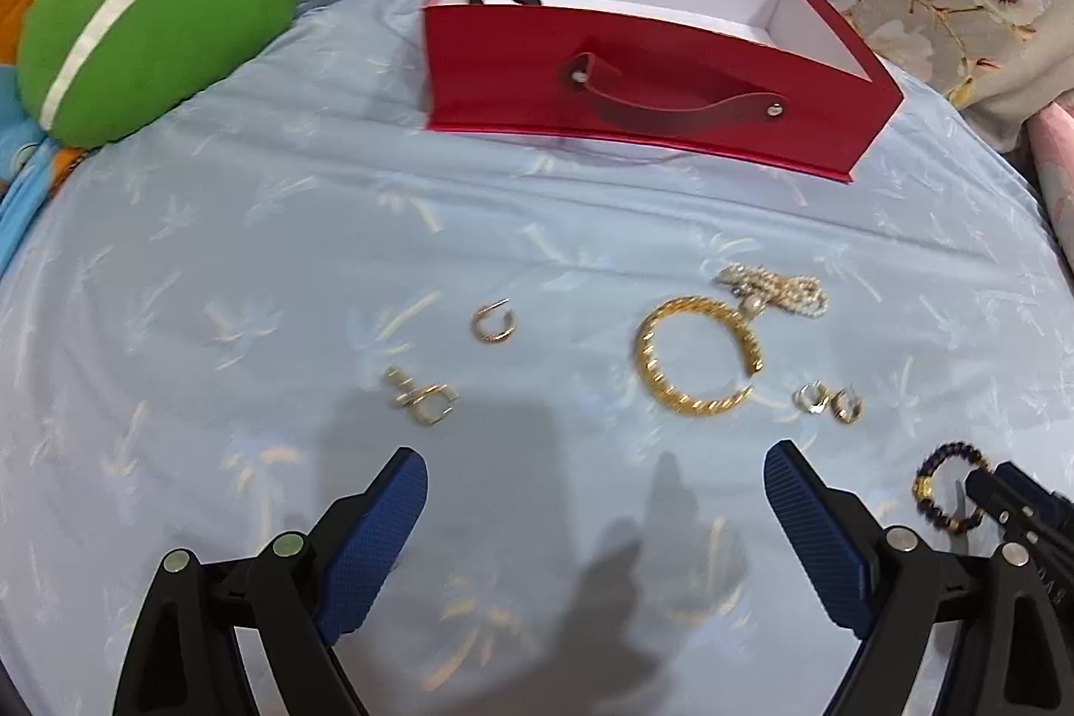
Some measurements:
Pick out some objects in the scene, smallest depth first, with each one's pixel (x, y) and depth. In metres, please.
- gold earring: [408, 396], 0.168 m
- gold bangle: [647, 365], 0.191 m
- gold earring: [849, 413], 0.196 m
- gold earring: [824, 397], 0.197 m

